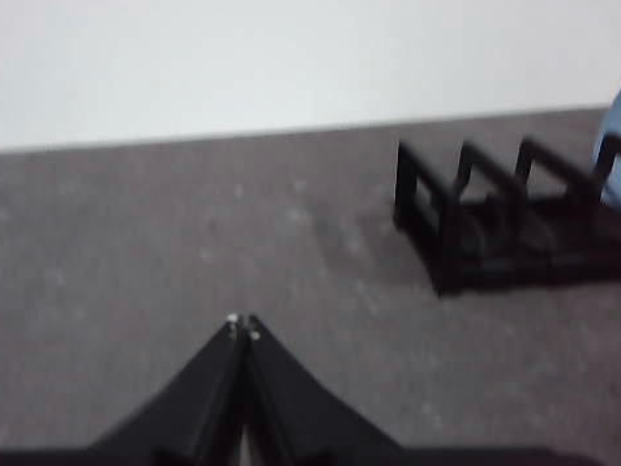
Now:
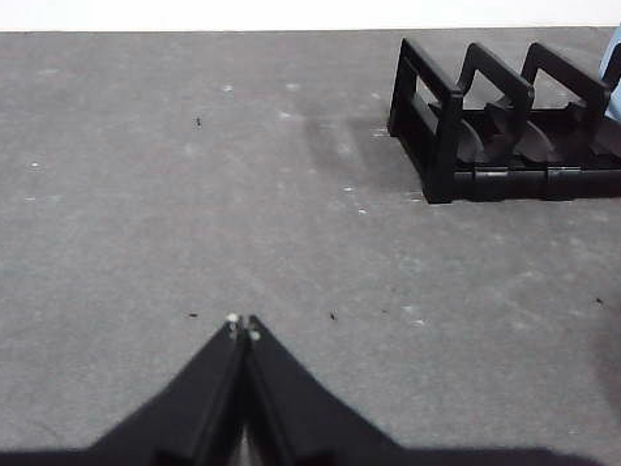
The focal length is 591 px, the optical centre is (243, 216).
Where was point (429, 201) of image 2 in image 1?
[439, 295]
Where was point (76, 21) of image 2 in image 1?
[95, 135]
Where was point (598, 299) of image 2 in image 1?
[612, 388]
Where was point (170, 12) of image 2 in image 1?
[182, 121]
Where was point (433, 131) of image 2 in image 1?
[435, 226]
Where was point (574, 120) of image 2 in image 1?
[573, 208]
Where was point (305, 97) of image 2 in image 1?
[313, 195]
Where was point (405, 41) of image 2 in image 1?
[401, 142]
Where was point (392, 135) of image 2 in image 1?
[398, 229]
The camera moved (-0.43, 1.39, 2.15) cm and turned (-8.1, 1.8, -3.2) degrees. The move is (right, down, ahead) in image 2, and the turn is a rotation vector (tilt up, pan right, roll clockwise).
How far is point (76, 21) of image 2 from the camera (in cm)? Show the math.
Same point in image 1: (95, 135)
Lens distortion: small
Without the rotation = (95, 135) rotated by (8.1, -1.8, 3.2) degrees = (77, 37)
Parallax in y = 37 - 21 = 16 px
Pixels from centre = 37 - 216 = -179 px
Depth = (focal length * move down - pixels from centre * move ahead) / parallax = (591 * 1.39 - (-179) * 2.15) / 16 = (821.49 - (-384.85)) / 16 = 1206.34 / 16 = 75.4 cm
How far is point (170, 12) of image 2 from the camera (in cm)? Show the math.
Same point in image 1: (182, 121)
Lens distortion: small
Without the rotation = (182, 121) rotated by (8.1, -1.8, 3.2) degrees = (169, 28)
Parallax in y = 28 - 12 = 16 px
Pixels from centre = 28 - 216 = -188 px
Depth = (focal length * move down - pixels from centre * move ahead) / parallax = (591 * 1.39 - (-188) * 2.15) / 16 = (821.49 - (-404.2)) / 16 = 1225.69 / 16 = 76.6 cm
